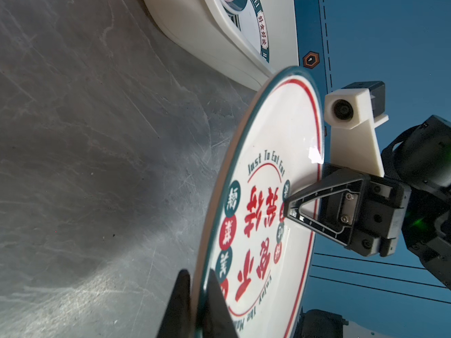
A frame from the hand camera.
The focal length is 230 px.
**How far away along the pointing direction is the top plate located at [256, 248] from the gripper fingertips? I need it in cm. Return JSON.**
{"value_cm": 5.4}

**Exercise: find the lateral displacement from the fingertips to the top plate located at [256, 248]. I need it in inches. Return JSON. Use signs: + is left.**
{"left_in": -1.7}

